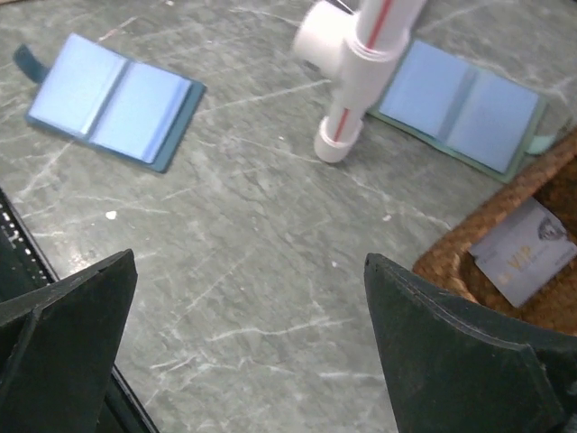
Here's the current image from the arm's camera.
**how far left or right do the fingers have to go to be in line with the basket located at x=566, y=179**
Just about 268 millimeters to the right.

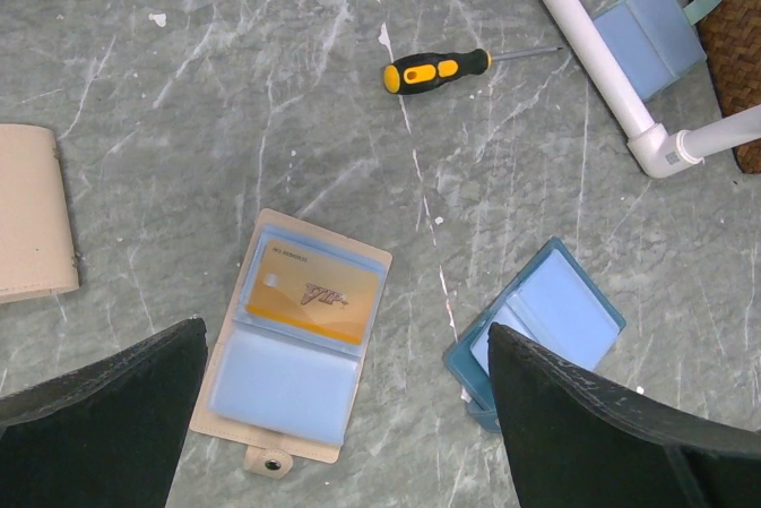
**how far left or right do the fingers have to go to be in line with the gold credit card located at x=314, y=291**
Just about 31 millimeters to the left.

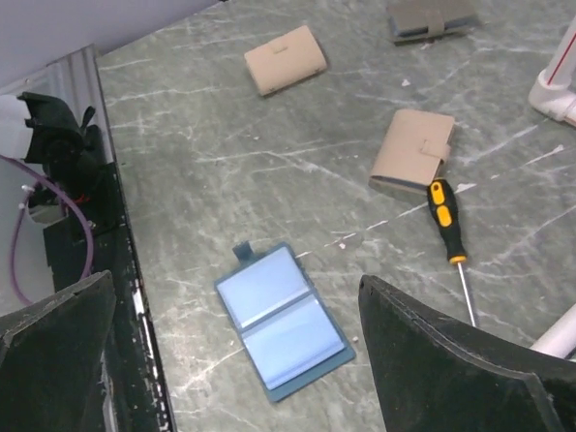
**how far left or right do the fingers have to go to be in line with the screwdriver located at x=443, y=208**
Just about 223 millimeters to the right.

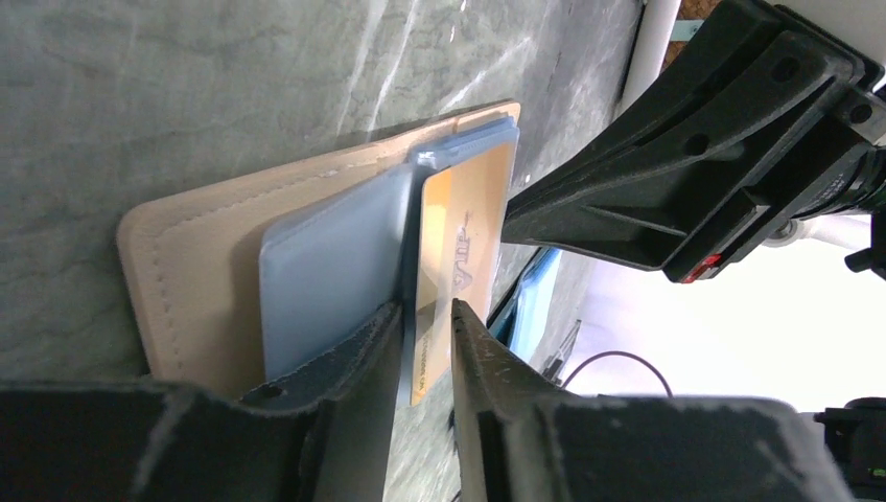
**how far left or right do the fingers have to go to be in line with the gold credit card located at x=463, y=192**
Just about 13 millimeters to the right.

